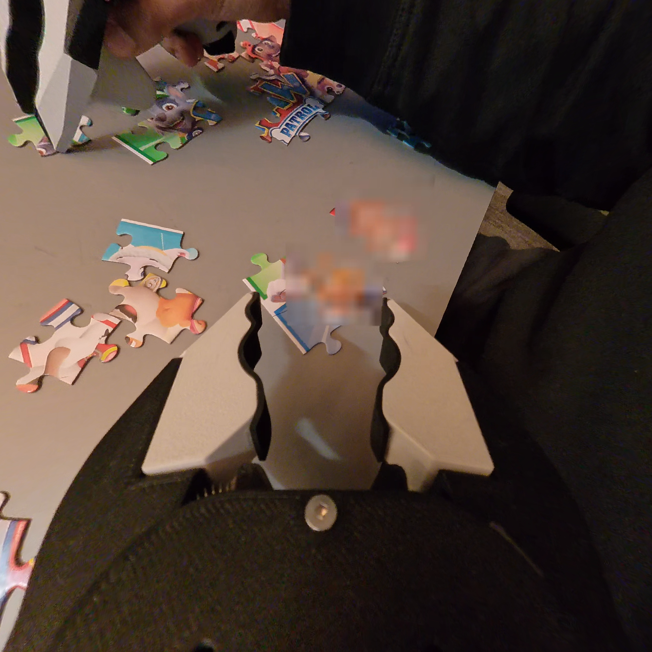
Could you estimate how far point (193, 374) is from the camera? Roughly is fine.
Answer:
Roughly 9 centimeters.
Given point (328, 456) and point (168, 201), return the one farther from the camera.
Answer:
Point (168, 201).
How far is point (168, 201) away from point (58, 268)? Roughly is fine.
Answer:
Roughly 8 centimeters.
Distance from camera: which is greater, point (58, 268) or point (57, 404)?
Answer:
Point (58, 268).
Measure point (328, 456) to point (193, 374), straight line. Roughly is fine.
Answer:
Roughly 10 centimeters.
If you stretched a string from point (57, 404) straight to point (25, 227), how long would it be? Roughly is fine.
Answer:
Roughly 11 centimeters.
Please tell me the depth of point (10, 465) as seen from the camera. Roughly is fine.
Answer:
Roughly 12 centimeters.
